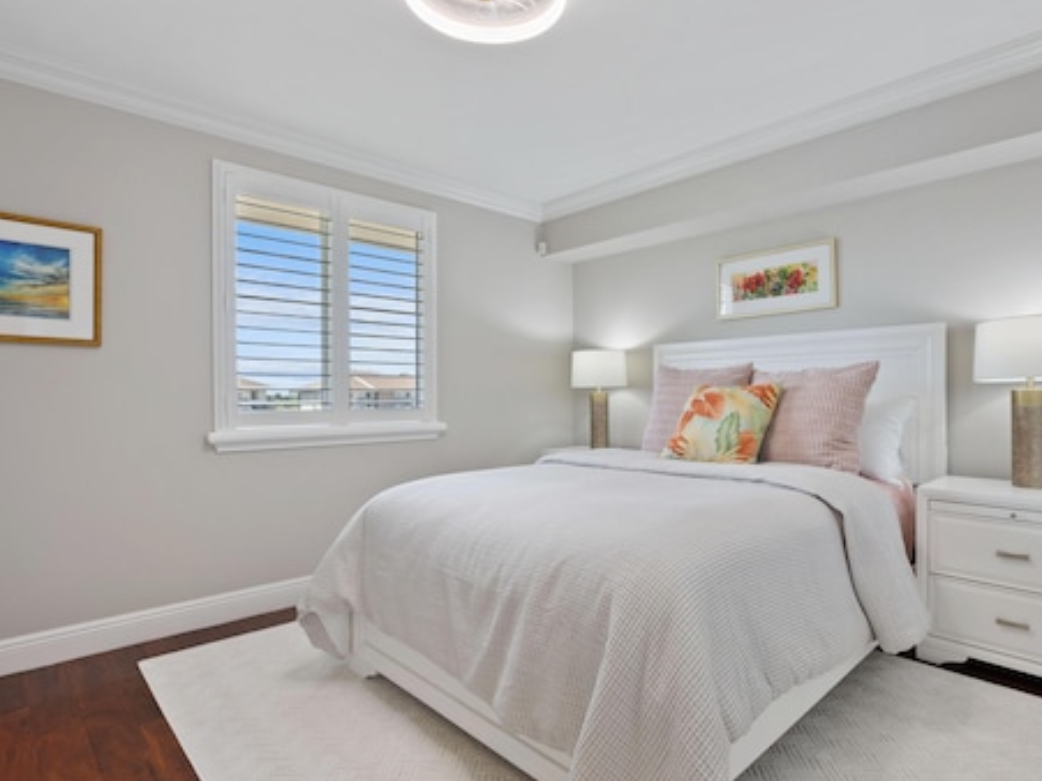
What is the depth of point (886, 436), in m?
2.729
